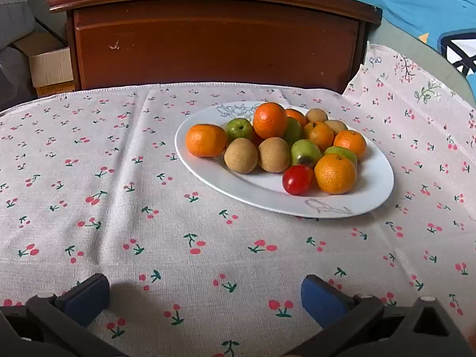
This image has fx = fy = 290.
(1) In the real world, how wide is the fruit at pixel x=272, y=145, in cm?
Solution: approximately 2.5 centimetres
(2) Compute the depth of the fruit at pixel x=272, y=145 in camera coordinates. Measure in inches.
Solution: approximately 8.7 inches
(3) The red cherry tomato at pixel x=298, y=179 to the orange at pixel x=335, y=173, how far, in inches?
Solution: approximately 1.1 inches
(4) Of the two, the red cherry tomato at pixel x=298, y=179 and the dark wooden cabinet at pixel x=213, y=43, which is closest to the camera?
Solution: the red cherry tomato
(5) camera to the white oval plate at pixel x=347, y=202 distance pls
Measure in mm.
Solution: approximately 195 millimetres
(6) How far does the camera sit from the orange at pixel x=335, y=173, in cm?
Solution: approximately 19.8 centimetres
